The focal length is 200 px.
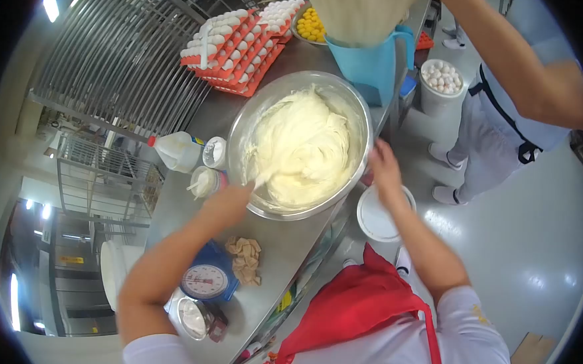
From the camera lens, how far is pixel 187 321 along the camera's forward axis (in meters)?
0.599

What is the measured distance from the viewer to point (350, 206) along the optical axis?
122.5 cm

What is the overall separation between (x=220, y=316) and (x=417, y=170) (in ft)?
5.474

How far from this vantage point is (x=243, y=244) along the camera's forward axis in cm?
63.0

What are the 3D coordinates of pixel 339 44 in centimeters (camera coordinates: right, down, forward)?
(10.7, -31.3, 37.5)

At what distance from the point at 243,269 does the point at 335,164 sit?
45.2 centimetres

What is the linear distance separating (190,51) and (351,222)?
4.194ft

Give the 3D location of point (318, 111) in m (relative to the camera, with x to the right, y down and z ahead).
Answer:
(0.078, -0.203, 0.554)

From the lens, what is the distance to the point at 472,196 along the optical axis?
25.59 inches

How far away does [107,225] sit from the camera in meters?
2.877

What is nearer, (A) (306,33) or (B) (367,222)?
(A) (306,33)

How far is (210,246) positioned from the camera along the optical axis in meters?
0.711

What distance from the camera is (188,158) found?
702mm

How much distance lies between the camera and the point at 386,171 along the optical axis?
0.346 meters

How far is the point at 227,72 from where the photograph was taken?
25.87 inches

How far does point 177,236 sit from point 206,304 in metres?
0.602

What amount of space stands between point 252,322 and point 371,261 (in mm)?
496

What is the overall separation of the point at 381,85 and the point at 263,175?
15.48 inches

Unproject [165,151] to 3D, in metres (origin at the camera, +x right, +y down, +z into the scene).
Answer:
(-0.453, -0.116, 0.628)
